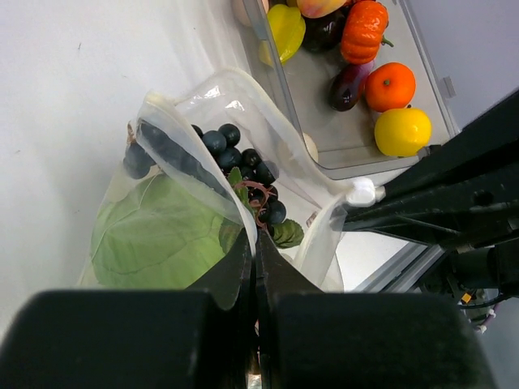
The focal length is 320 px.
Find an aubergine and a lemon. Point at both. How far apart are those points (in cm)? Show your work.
Aubergine: at (345, 87), depth ≈ 44.9 cm
Lemon: at (404, 131), depth ≈ 45.4 cm
Difference across the image ≈ 10.7 cm
Depth difference = 45.4 - 44.9 = 0.5 cm
Total distance = sqrt(difference across the image^2 + depth difference^2) = sqrt(10.7^2 + 0.5^2) = 10.7 cm
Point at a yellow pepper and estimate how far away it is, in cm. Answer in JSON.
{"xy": [284, 29], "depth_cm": 41.6}
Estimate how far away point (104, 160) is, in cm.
31.5
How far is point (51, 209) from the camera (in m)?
0.283
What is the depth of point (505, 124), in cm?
15.6
